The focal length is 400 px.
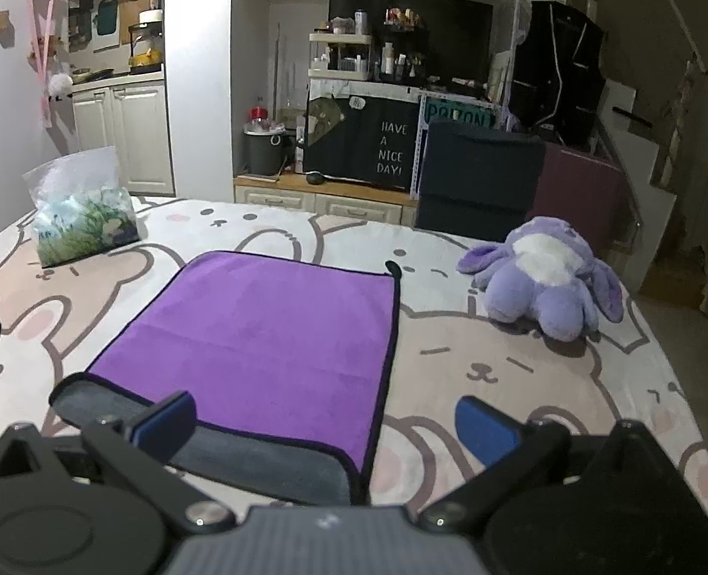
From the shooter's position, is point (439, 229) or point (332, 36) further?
point (332, 36)

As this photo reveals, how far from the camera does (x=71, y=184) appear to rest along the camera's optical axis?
49.0cm

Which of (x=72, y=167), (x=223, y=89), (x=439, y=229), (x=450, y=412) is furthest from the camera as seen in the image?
(x=223, y=89)

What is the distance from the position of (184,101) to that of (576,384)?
2.338 meters

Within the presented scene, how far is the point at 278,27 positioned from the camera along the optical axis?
209.4 cm

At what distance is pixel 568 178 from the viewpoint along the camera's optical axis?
1653 millimetres

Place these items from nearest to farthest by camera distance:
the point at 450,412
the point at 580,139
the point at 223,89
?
the point at 450,412, the point at 580,139, the point at 223,89

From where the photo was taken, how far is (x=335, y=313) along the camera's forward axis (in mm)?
461

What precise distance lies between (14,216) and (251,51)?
170.3 cm

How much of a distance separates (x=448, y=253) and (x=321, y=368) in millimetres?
315

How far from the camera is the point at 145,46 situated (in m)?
2.047

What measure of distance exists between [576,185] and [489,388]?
1.680 metres

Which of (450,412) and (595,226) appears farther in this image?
(595,226)

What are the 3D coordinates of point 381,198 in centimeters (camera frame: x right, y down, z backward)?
(15.3, -48.7, -216.2)

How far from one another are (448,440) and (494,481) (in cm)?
29.3

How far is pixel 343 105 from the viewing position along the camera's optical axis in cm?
200.2

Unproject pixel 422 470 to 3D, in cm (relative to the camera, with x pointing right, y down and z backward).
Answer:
(5.9, 15.0, -30.6)

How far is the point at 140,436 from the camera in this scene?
0.088 m

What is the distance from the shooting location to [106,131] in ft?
7.138

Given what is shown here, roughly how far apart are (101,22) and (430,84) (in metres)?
2.514

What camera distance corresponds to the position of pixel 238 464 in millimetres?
279

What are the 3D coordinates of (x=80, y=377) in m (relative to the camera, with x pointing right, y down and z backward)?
(-0.256, 0.083, -0.308)

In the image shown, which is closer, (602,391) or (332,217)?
(602,391)
